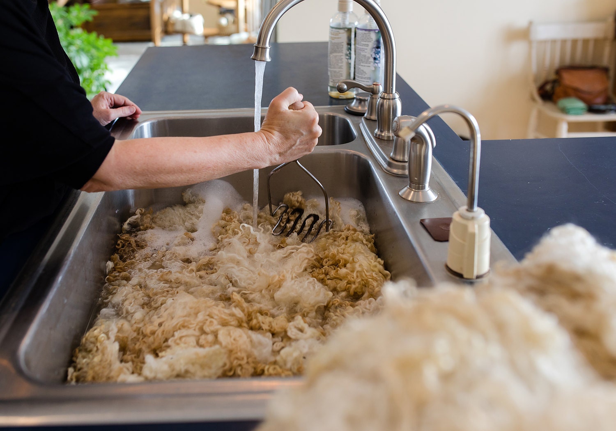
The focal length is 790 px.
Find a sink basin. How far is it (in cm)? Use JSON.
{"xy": [233, 124], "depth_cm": 145.4}
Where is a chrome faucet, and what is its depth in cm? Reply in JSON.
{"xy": [467, 215], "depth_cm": 87.7}
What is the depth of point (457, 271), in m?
0.912
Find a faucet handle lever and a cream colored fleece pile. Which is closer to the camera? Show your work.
Faucet handle lever: pixel (367, 88), depth ~ 131.7 cm
Cream colored fleece pile: pixel (226, 292), depth ~ 107.6 cm
Depths: 107.6 < 131.7
Closer: cream colored fleece pile
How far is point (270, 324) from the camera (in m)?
0.989
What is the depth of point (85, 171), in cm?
93.9
